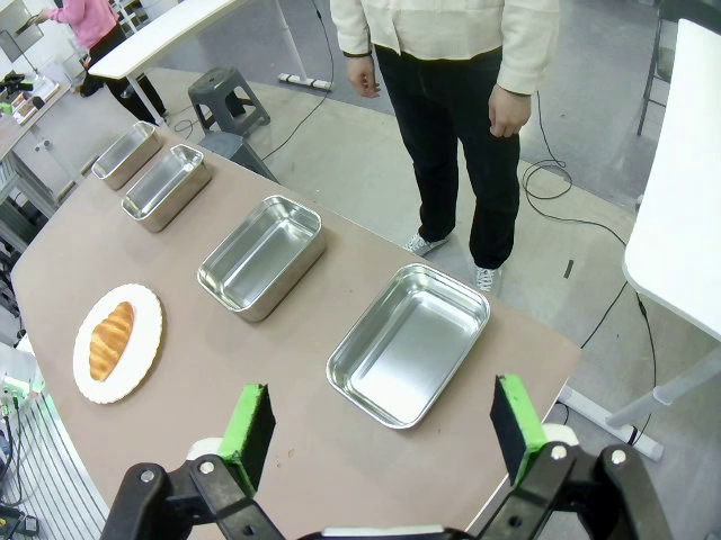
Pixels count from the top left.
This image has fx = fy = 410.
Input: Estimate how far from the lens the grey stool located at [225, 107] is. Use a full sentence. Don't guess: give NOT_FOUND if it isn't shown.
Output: The estimated depth of the grey stool located at [225, 107] from the camera is 2.07 m.
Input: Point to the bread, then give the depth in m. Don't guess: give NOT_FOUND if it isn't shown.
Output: [110, 339], 0.58 m
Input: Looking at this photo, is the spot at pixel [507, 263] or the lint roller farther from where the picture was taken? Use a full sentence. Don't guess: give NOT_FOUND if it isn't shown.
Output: NOT_FOUND
